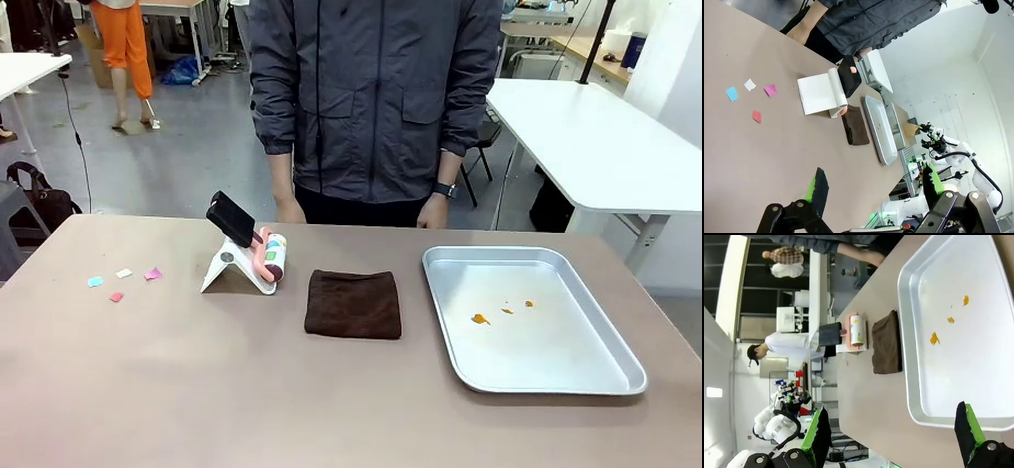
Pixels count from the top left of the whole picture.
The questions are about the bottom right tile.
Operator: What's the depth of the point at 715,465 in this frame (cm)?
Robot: roughly 357.7 cm
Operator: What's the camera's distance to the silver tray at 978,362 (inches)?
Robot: roughly 13.7 in
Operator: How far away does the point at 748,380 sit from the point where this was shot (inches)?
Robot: roughly 230.1 in
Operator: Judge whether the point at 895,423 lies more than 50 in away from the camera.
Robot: no
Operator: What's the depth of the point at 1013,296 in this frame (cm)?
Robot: roughly 27.4 cm
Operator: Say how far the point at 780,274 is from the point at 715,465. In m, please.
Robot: roughly 4.617 m
